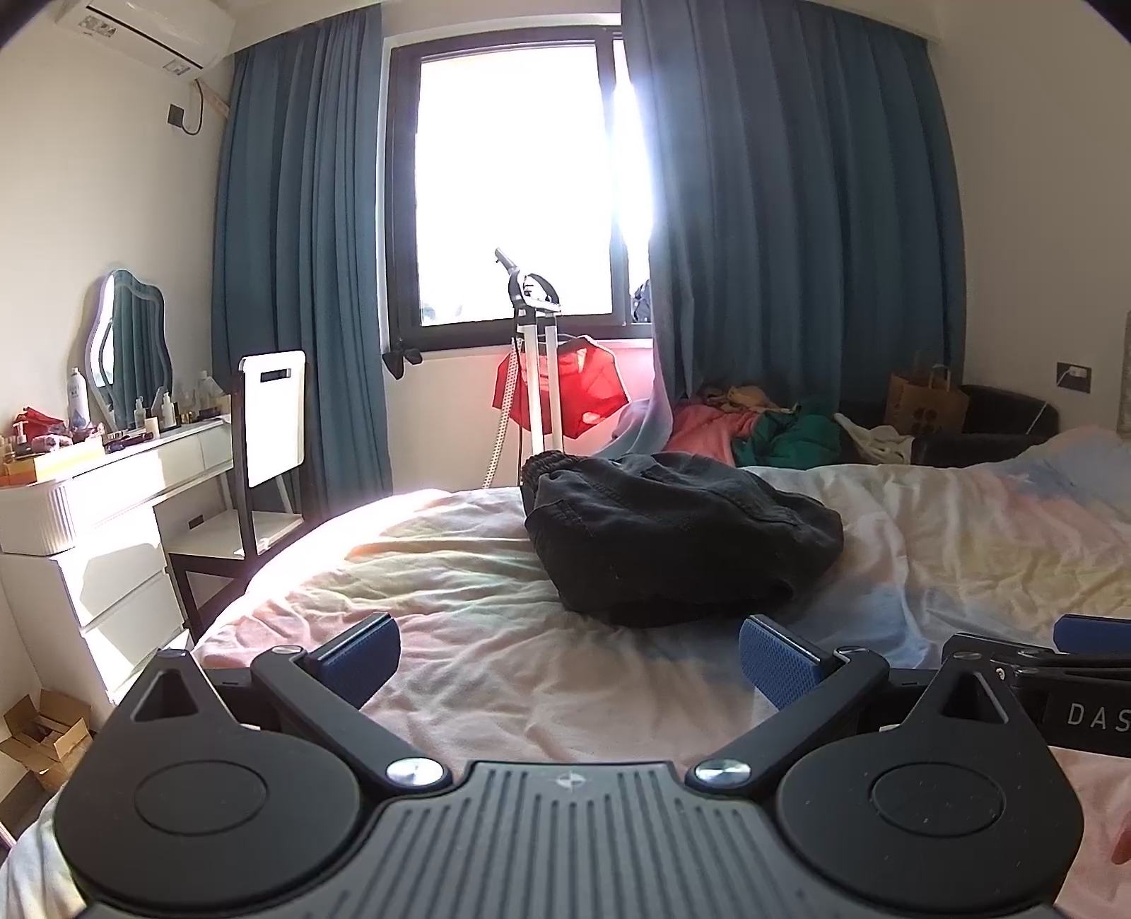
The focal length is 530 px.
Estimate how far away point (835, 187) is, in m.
1.55
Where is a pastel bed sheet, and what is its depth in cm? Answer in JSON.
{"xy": [1007, 547], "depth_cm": 54.2}
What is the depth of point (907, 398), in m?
1.60
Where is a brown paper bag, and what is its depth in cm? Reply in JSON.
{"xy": [928, 404], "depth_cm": 156.5}
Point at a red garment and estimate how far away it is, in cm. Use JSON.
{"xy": [700, 429], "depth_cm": 160.3}
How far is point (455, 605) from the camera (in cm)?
56.2
